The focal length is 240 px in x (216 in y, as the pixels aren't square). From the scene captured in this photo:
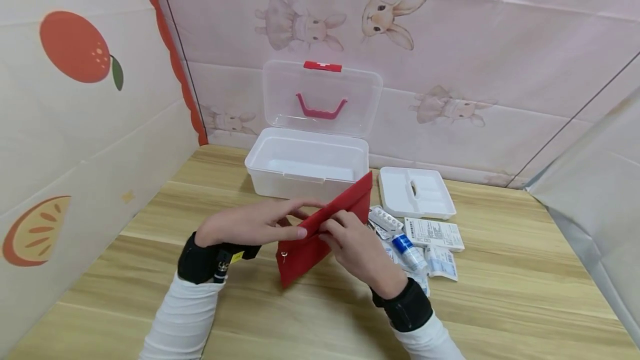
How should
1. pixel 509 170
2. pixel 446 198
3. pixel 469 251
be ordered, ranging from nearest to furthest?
pixel 469 251
pixel 446 198
pixel 509 170

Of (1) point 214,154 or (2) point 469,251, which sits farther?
(1) point 214,154

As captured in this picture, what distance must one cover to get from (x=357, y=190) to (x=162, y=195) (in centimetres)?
46.5

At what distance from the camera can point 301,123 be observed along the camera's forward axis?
0.647 m

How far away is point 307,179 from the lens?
0.518 meters

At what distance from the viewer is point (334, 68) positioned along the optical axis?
20.30 inches

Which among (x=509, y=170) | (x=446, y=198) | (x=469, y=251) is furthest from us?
(x=509, y=170)

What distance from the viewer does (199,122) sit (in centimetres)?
68.3

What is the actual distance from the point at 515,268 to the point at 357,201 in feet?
1.250

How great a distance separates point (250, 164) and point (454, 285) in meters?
0.513

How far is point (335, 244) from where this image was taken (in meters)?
0.366

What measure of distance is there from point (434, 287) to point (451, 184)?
1.135 feet

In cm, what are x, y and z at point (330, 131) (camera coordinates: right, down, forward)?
(1.6, -14.8, 65.4)

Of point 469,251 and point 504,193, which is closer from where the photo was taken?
point 469,251

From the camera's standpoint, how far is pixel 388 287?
0.319 m

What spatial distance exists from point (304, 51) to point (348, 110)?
181 millimetres

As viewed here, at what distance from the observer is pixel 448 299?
0.454 metres

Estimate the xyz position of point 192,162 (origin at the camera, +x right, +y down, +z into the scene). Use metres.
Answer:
(-0.365, -0.055, 0.665)

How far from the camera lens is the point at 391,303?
318 millimetres

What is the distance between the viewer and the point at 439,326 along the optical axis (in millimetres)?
321

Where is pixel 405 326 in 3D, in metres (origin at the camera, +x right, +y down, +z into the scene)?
(0.106, 0.211, 0.313)

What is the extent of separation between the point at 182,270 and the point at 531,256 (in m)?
0.673
